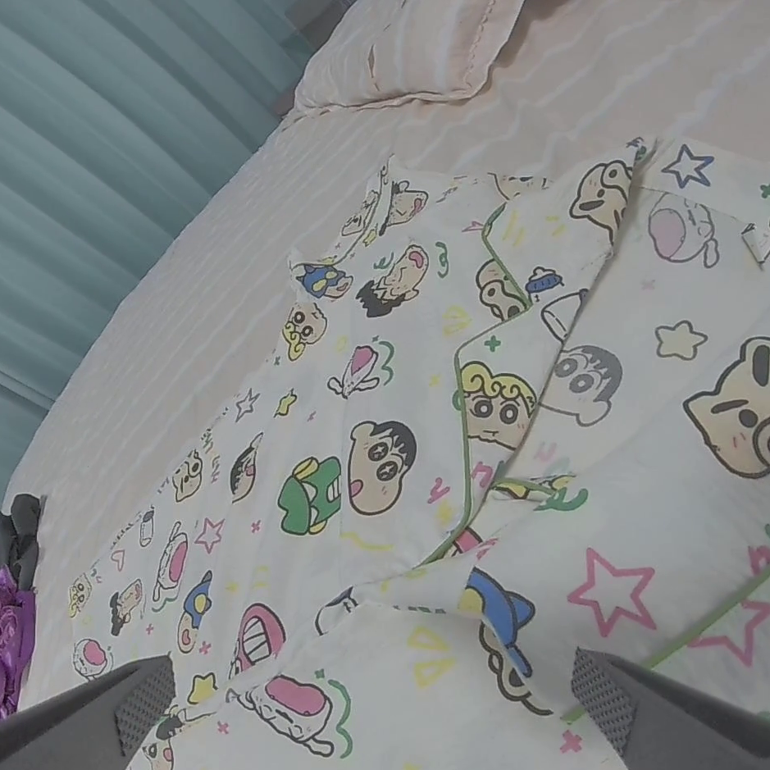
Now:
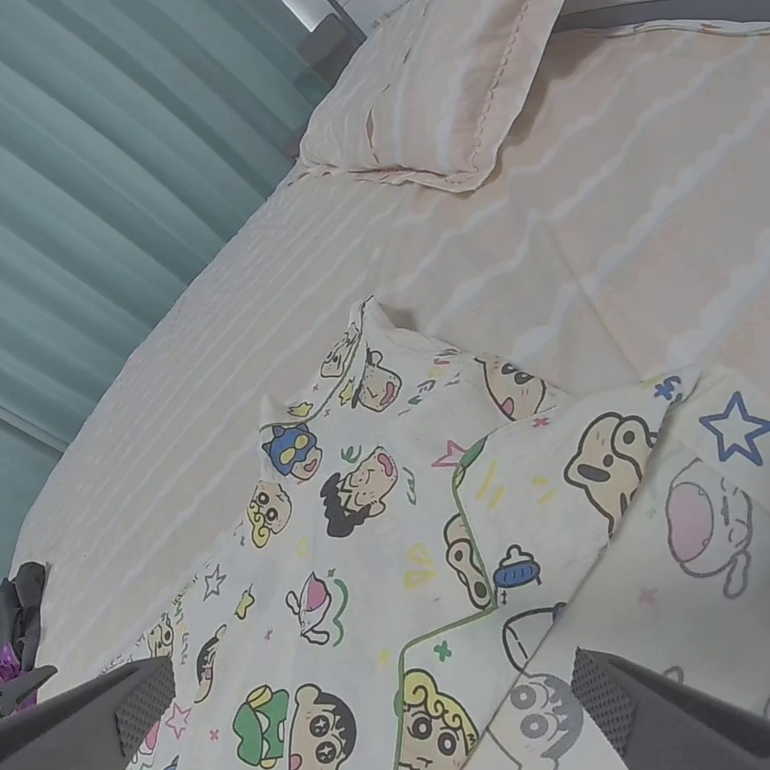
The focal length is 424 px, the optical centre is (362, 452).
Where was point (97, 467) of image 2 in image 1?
[95, 397]
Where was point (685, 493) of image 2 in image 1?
[660, 216]
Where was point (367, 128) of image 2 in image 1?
[369, 61]
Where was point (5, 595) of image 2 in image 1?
[0, 526]
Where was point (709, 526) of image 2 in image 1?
[682, 229]
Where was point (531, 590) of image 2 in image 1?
[558, 290]
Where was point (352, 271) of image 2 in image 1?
[362, 168]
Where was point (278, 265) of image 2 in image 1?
[283, 186]
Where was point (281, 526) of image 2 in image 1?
[317, 338]
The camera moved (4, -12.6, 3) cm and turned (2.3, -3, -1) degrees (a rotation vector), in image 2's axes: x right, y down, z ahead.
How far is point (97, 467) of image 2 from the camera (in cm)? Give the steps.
Match in image 1: (95, 397)
Lens distortion: too large to triangulate
Depth by eye ≈ 81.8 cm
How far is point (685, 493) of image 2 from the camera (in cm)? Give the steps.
Match in image 1: (660, 216)
Lens distortion: too large to triangulate
Depth by eye ≈ 13.6 cm
